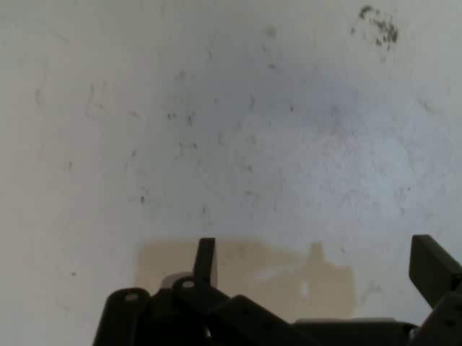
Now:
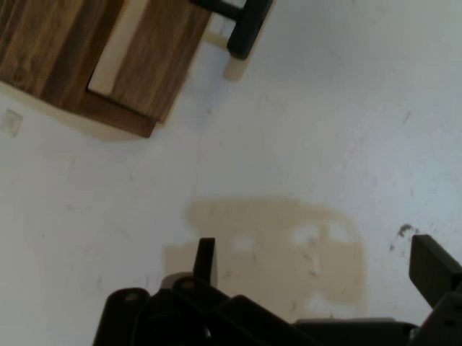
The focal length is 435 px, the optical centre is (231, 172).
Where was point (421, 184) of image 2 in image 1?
out of view
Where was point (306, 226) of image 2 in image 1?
[265, 18]
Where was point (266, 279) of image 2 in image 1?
[223, 77]
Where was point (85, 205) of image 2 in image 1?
[22, 13]
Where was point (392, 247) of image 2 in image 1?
[354, 32]
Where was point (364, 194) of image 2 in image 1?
out of view
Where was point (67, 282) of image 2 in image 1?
[2, 99]
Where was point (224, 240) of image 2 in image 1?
[178, 40]
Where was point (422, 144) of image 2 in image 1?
out of view
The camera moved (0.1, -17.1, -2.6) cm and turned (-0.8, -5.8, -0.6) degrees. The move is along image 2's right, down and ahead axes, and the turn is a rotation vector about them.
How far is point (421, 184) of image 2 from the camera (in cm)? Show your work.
Same point in image 1: out of view, so can't triangulate
Depth by eye ≈ 34.7 cm
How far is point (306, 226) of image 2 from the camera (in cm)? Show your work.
Same point in image 1: (265, 18)
Lens distortion: small
Corrected for the turn = (265, 18) rotated by (0.8, 5.8, 0.6) degrees = (312, 10)
Parallax in y = 10 - 226 = -216 px
Pixels from centre = 10 - 172 = -162 px
Depth = (focal length · move down - pixels from centre · move ahead) / parallax = (435 · (-17.1) - (-162) · (-2.6)) / (-216) = (-7438.5 - 421.2) / (-216) = -7859.7 / (-216) = 36.4 cm
